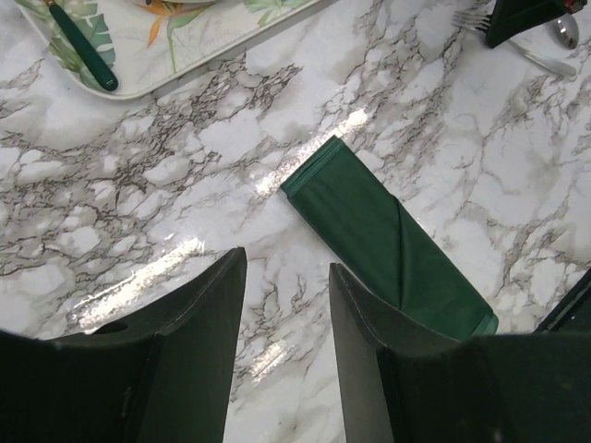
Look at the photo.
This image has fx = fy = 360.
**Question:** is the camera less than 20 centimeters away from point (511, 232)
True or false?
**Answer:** false

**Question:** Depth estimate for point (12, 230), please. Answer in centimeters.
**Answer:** 29.1 centimeters

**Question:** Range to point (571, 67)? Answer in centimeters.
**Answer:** 44.1 centimeters

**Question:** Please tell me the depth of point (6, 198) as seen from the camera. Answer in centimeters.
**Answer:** 29.2 centimeters

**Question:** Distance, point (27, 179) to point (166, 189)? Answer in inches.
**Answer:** 4.4 inches

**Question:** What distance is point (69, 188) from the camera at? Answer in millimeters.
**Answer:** 303 millimeters

